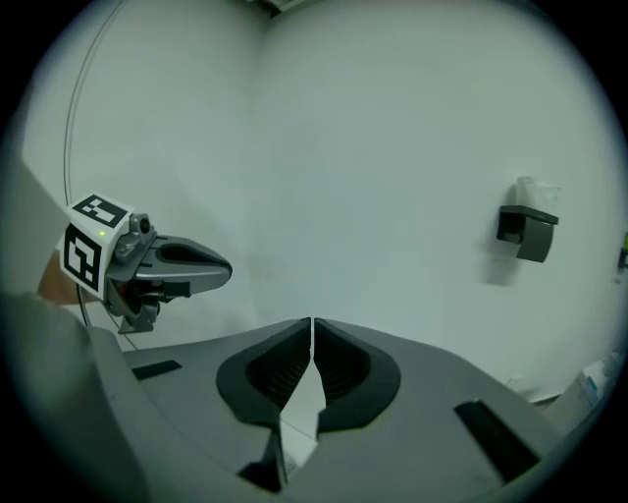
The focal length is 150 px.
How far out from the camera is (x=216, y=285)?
0.503 ft

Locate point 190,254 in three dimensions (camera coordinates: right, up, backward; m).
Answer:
(-0.157, -0.009, -0.158)

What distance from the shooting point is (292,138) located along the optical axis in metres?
0.528

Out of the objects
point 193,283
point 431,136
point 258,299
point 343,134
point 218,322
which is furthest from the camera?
point 258,299

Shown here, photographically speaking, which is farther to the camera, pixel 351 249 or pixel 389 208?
pixel 351 249

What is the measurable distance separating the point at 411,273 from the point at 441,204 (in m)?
0.230

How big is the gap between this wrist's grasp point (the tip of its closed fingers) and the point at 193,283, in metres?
0.127

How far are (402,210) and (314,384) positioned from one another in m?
0.689

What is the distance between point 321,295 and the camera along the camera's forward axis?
0.602 metres

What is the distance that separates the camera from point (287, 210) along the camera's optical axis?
0.604 metres

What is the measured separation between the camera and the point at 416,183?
1.216 feet

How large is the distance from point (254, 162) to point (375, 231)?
0.641m

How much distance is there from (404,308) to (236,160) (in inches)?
38.10

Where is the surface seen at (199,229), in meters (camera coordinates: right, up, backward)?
(-0.473, 0.078, -0.525)

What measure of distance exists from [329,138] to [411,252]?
484 mm

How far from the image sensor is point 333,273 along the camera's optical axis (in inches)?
22.00

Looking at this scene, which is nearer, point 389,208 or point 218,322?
point 389,208

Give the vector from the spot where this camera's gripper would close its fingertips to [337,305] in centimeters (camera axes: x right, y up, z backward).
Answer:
(10.0, -17.7, -46.8)

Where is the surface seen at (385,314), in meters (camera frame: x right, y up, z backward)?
(0.260, -0.244, -0.487)

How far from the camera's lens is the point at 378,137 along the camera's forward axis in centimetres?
38.9

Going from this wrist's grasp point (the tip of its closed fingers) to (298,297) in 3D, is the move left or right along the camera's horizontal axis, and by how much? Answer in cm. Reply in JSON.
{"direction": "left", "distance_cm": 6.3}

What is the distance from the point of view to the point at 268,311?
0.792 m

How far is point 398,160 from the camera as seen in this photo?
379 millimetres

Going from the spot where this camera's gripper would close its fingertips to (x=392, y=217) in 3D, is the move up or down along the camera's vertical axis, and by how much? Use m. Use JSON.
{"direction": "up", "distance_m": 0.148}

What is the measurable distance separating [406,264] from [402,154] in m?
0.344

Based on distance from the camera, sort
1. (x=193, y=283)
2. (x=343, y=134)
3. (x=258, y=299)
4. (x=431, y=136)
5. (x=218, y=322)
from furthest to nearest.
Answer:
(x=258, y=299)
(x=218, y=322)
(x=343, y=134)
(x=431, y=136)
(x=193, y=283)

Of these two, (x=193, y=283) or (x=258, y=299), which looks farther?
(x=258, y=299)
